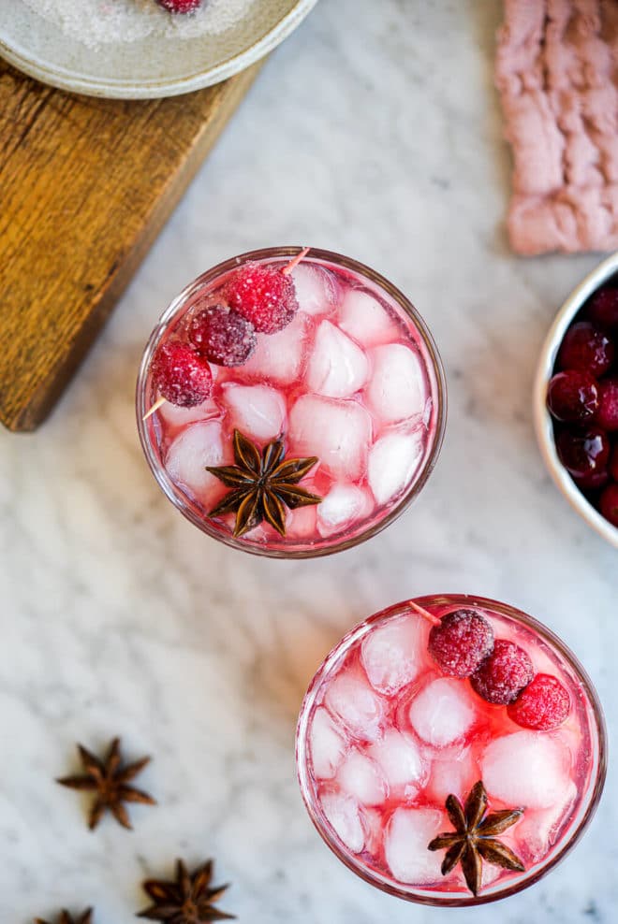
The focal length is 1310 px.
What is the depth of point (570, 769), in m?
0.371
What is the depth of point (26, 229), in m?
0.390
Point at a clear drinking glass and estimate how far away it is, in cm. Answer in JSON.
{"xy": [361, 323], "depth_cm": 36.3}
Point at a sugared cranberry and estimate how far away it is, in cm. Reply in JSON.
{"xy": [263, 296], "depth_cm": 34.1}
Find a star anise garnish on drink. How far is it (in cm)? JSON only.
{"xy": [476, 837], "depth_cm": 35.6}
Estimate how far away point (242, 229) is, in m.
0.411
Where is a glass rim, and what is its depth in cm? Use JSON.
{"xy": [428, 358], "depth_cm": 37.1}
